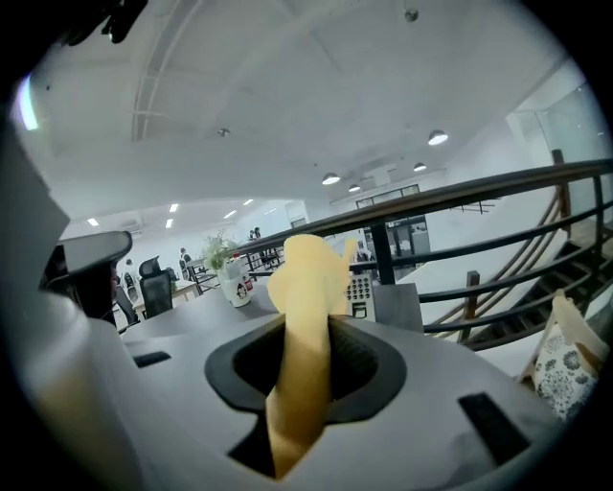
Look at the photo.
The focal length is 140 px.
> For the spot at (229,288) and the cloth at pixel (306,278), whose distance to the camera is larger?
the spot at (229,288)
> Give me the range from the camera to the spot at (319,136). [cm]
about 333.5 centimeters
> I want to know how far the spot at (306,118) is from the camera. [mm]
about 2665 millimeters
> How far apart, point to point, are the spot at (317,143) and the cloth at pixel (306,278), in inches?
about 174.8 inches
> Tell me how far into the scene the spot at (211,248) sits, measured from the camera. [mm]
about 587 millimeters
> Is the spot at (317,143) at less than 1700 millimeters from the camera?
nope
